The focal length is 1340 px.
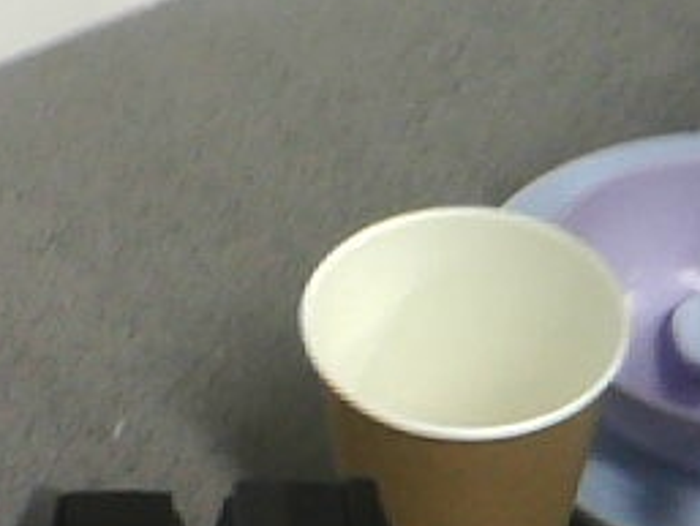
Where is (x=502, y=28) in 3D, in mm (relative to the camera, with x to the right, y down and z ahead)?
(80, -123, 721)

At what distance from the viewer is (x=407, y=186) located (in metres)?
0.62

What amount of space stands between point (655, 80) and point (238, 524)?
23.90 inches

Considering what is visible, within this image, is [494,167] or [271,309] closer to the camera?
[271,309]

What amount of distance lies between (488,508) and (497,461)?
22 mm

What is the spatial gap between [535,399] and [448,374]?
0.03 metres

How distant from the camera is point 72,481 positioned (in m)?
0.50

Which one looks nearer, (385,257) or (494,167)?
(385,257)

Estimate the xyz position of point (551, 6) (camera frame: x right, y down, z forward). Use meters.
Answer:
(0.107, -0.137, 0.736)

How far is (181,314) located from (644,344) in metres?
0.18

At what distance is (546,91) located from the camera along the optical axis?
2.219 feet

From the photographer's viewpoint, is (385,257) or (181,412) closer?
(385,257)

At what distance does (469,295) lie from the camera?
419 mm

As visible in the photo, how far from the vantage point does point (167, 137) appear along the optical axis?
2.168ft

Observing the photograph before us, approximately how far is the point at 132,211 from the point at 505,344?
0.26 meters

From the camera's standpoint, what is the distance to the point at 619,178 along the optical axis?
0.53 meters

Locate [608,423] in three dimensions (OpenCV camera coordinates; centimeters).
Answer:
(8.8, 5.5, 47.5)

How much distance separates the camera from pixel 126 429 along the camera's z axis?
20.34 inches

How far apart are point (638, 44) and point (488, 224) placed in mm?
327

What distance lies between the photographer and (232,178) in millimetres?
634

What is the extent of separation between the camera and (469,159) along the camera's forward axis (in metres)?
0.64

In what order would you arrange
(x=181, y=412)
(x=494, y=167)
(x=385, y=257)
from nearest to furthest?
(x=385, y=257) → (x=181, y=412) → (x=494, y=167)

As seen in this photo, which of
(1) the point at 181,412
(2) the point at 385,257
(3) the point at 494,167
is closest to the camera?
(2) the point at 385,257
